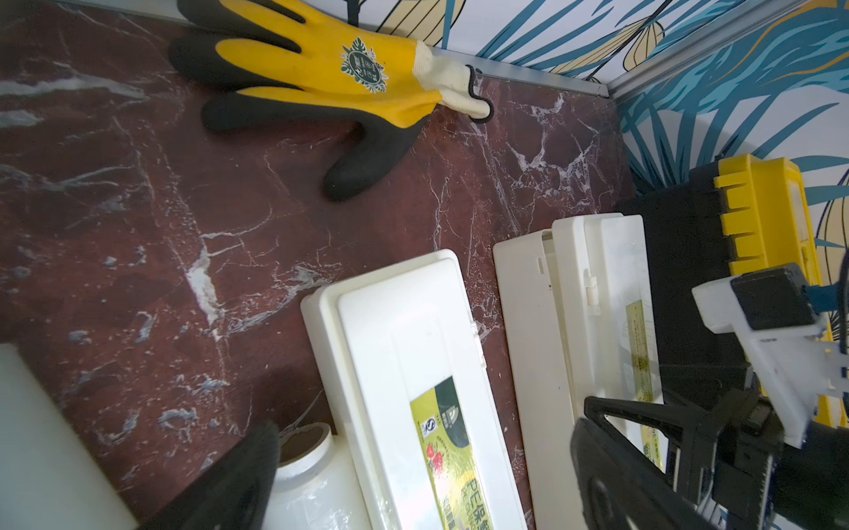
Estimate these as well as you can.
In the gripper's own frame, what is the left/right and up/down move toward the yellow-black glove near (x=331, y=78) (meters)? Left 0.07 meters, then up 0.10 meters.
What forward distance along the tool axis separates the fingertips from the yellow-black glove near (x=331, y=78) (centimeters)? 19 centimeters.
